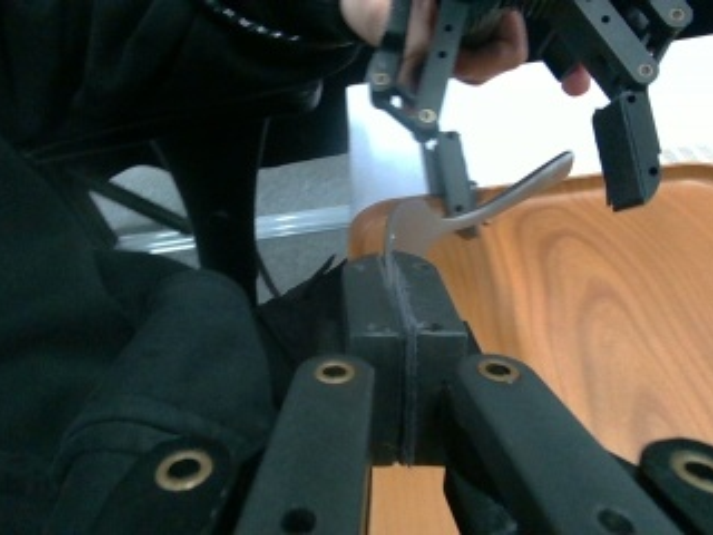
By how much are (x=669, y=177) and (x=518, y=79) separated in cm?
19.8

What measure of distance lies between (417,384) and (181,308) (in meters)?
0.228

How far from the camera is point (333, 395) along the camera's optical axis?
6.7 centimetres

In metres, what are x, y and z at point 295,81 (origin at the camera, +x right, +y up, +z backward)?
(-0.046, 0.139, -0.360)

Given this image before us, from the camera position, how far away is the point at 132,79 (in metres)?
0.340

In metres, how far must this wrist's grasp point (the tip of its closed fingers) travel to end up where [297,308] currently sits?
0.298

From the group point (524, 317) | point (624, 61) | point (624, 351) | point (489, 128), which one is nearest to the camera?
point (624, 61)

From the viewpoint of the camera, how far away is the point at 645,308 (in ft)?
0.888

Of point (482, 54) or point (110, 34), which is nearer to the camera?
point (482, 54)

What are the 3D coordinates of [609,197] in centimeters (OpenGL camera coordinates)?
(9.7, 2.7, -18.8)

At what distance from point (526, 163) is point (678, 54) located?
0.743 feet

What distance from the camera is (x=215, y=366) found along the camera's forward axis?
0.253 metres

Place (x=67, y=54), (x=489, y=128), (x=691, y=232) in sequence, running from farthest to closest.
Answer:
(x=489, y=128) → (x=67, y=54) → (x=691, y=232)

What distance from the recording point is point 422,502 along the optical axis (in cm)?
21.6

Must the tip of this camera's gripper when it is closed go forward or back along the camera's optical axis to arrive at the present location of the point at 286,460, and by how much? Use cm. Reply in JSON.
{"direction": "back", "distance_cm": 5.7}

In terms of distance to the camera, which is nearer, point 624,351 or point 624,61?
point 624,61

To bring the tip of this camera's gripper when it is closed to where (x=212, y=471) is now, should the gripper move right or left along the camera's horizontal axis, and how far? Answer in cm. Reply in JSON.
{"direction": "left", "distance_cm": 2.2}

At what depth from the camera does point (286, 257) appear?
1.399 metres

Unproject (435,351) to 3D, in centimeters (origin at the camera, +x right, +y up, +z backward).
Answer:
(1.3, -1.4, -8.1)

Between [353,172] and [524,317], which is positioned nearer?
[524,317]

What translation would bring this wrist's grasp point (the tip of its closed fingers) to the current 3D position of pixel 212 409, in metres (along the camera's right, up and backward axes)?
(-0.074, -0.061, -0.117)

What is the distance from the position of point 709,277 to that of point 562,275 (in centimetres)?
7.8

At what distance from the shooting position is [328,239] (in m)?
1.418

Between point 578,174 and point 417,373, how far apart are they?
1.027 ft

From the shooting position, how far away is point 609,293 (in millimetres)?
282

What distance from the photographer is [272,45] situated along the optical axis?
1.086ft
